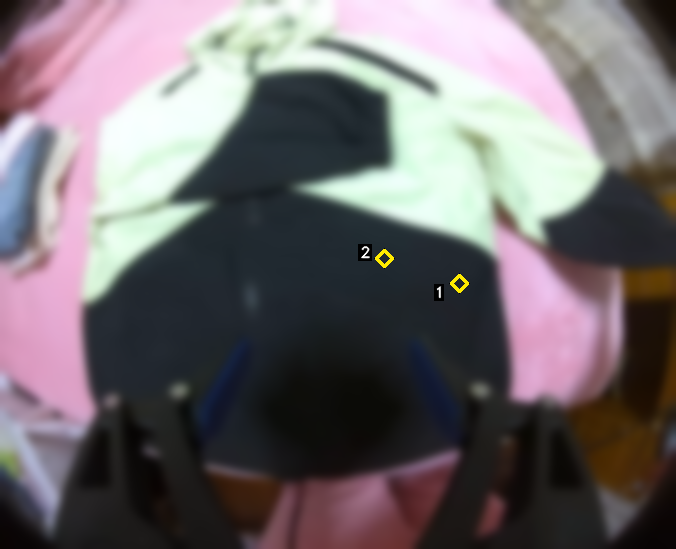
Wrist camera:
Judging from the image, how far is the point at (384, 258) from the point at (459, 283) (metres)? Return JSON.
{"estimate_m": 0.10}
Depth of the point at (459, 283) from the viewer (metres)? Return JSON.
{"estimate_m": 0.28}
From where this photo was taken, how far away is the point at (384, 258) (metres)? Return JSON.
{"estimate_m": 0.27}
